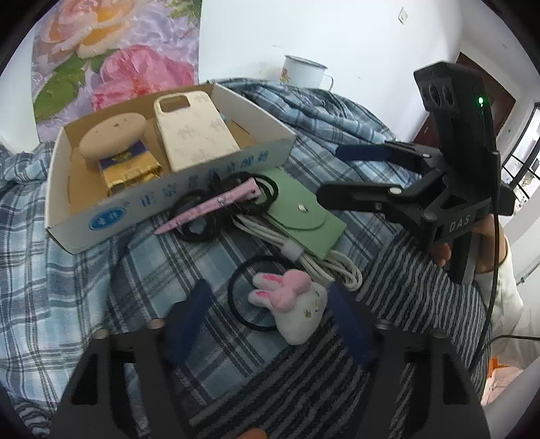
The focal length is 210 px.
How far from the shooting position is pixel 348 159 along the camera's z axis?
204 millimetres

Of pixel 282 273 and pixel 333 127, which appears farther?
pixel 333 127

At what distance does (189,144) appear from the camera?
0.180m

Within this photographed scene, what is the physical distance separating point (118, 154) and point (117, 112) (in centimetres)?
10.0

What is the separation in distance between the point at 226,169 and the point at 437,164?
17.7 cm

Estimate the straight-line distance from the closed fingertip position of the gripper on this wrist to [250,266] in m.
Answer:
0.023

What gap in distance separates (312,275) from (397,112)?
1775 millimetres

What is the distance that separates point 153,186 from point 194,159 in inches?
2.38

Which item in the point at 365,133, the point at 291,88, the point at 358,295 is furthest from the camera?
the point at 291,88

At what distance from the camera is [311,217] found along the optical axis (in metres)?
0.166

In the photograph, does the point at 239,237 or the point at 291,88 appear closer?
the point at 239,237

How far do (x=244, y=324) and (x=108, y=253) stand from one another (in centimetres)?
11.2

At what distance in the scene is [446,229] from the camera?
75 mm

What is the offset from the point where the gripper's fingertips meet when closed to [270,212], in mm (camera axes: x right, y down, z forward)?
(1, -46, 20)

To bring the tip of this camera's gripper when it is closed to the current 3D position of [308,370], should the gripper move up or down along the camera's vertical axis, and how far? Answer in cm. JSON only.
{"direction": "down", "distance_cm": 5.0}

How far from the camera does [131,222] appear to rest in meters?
0.135

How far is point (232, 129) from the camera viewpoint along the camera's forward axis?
249mm

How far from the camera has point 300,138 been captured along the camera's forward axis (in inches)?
10.65

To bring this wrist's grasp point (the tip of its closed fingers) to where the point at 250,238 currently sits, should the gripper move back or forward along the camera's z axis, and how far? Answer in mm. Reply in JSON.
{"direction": "forward", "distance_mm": 31}

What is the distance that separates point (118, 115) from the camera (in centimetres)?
16.5

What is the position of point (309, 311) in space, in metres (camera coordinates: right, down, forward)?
(0.022, 0.047, 0.108)

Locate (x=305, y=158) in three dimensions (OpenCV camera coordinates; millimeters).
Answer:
(43, -84, 243)

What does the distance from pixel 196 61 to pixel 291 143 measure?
0.808 ft

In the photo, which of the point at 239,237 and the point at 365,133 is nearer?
the point at 239,237

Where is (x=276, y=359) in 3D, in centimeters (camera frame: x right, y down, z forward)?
(0.4, 7.6, 10.3)

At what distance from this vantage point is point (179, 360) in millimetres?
61

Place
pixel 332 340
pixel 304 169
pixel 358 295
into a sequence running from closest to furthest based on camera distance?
pixel 332 340 → pixel 358 295 → pixel 304 169
